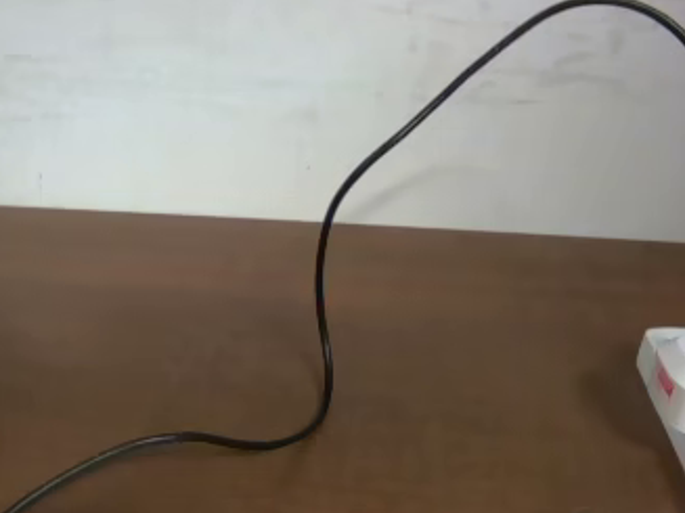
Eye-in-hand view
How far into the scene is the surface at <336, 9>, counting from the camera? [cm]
Around 56.1 cm.
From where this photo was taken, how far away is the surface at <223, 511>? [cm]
Close to 31.3 cm.
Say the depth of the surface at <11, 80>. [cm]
The camera is 59.8 cm from the surface at <11, 80>.
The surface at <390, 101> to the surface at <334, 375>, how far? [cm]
Just about 26.7 cm.
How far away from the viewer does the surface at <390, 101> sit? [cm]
I'd say 58.9 cm.
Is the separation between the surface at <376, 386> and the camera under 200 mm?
nope
